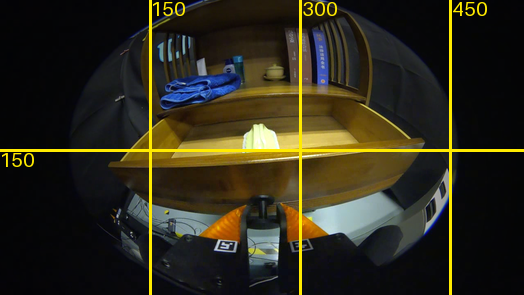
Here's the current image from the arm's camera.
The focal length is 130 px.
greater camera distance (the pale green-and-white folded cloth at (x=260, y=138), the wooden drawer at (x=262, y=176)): The pale green-and-white folded cloth.
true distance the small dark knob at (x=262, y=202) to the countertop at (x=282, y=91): 25.2 centimeters.
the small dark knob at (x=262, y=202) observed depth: 12.7 centimeters.
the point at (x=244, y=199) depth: 13.4 centimeters.
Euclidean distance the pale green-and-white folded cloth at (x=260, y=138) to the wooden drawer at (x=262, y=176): 13.9 centimeters.
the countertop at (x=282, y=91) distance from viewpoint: 26.0 centimeters.
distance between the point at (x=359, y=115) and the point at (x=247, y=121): 32.2 centimeters.
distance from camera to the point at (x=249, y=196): 13.0 centimeters.
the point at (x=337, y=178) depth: 12.0 centimeters.
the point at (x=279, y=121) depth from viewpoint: 38.5 centimeters.
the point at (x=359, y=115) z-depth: 25.3 centimeters.
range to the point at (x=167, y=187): 12.4 centimeters.
